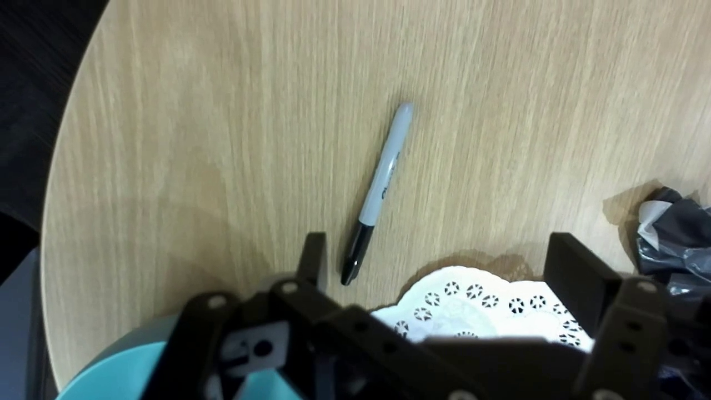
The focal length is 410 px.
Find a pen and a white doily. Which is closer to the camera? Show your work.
Pen: pixel (403, 114), depth: about 25.9 cm
White doily: pixel (460, 303), depth: about 31.3 cm
Comparison: 25.9 < 31.3
Answer: pen
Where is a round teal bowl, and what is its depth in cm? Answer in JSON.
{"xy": [112, 379], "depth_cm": 27.1}
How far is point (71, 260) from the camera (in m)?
0.272
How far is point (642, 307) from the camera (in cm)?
10.2
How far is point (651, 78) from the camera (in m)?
0.279
